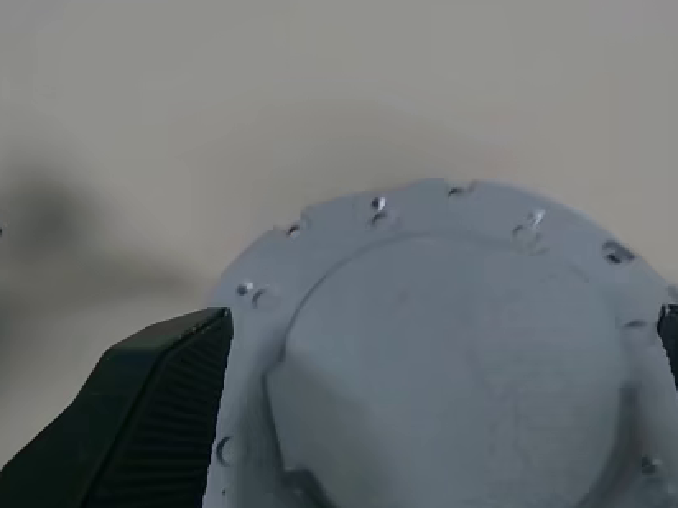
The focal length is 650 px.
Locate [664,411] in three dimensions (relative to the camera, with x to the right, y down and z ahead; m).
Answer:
(0.049, 0.024, 0.094)

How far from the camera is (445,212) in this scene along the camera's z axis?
0.372 feet

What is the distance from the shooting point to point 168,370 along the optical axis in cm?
7.4

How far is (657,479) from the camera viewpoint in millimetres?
90

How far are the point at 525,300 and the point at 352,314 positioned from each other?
0.095ft

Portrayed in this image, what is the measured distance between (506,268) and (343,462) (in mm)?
42

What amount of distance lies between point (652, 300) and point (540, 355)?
0.022 meters

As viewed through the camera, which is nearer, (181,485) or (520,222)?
(181,485)

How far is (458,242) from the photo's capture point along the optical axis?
11.1 centimetres

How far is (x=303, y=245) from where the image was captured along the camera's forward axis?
0.115m

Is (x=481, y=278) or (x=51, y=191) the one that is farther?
(x=51, y=191)

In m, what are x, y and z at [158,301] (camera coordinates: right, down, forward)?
(-0.048, 0.013, 0.174)

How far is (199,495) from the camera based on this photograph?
0.269 ft

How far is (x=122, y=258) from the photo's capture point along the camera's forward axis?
182 millimetres

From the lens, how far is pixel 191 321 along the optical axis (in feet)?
0.295

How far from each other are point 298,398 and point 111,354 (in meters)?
0.034

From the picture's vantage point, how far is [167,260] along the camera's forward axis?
18.0 cm

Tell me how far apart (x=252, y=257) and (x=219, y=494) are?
0.133 ft

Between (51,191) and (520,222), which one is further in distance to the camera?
(51,191)

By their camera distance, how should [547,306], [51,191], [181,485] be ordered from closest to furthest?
[181,485] → [547,306] → [51,191]

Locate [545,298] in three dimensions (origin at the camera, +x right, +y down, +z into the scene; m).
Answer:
(0.034, 0.007, 0.105)

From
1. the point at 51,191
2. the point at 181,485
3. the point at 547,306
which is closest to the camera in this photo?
the point at 181,485
